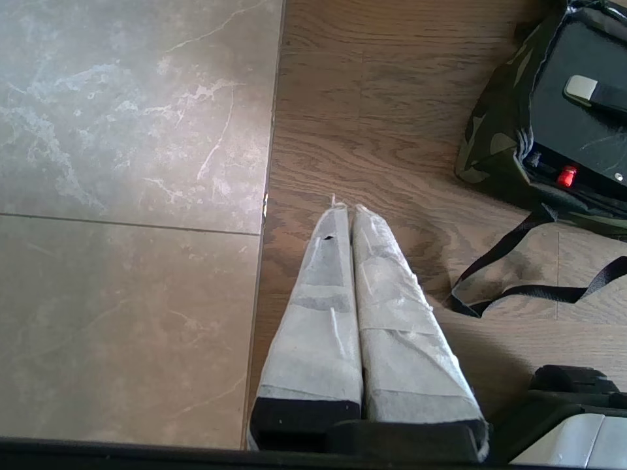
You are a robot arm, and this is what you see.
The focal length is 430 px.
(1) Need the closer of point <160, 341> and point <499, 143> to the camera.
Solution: Point <499, 143>.
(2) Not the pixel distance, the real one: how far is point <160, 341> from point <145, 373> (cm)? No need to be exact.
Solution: 5 cm.
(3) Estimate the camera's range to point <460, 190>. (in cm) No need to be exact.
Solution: 63 cm.
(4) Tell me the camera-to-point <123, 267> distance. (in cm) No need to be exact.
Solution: 60 cm.
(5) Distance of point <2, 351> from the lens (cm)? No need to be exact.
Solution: 59 cm.
